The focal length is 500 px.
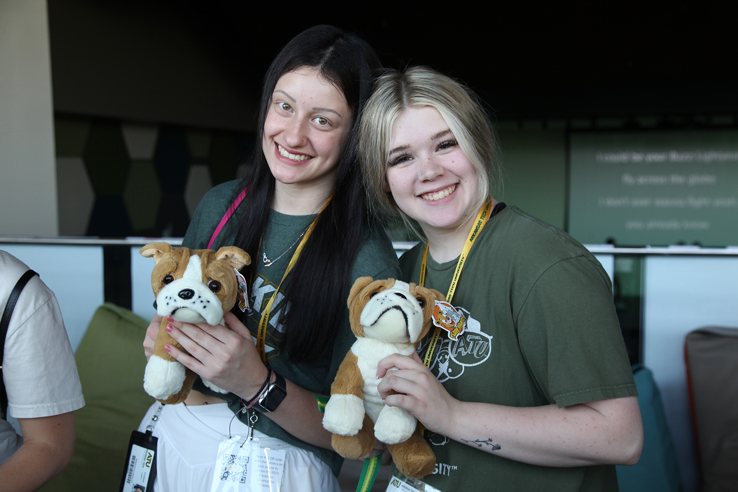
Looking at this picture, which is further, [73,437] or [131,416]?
[131,416]

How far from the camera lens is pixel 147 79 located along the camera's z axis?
4.58 m

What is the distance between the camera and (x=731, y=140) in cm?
598

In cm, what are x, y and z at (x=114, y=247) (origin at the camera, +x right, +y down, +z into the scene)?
(-118, 1, 233)

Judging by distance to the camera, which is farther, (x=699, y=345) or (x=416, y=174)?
(x=699, y=345)

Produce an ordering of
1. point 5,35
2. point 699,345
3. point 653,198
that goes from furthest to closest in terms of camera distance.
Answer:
point 653,198, point 699,345, point 5,35

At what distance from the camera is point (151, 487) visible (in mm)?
1155

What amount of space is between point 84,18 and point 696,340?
14.7 ft

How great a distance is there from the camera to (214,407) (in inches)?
44.0

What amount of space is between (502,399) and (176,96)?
4902mm

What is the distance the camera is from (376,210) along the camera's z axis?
122 centimetres

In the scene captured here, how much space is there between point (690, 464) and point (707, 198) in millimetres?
5195

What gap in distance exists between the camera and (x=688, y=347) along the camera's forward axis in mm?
1913

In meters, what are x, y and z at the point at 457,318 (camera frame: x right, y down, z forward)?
(0.16, 0.13, 0.91)

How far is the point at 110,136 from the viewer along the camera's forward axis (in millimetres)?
4316

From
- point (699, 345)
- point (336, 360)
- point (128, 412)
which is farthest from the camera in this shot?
point (128, 412)

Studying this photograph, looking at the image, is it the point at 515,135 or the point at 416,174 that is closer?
the point at 416,174

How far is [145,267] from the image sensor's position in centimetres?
234

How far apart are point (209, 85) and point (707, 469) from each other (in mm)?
5267

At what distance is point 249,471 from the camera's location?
40.4 inches

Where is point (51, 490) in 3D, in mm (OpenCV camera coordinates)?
(-1248, 962, 1972)

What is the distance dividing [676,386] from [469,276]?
1516mm

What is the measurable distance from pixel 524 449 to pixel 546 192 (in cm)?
636
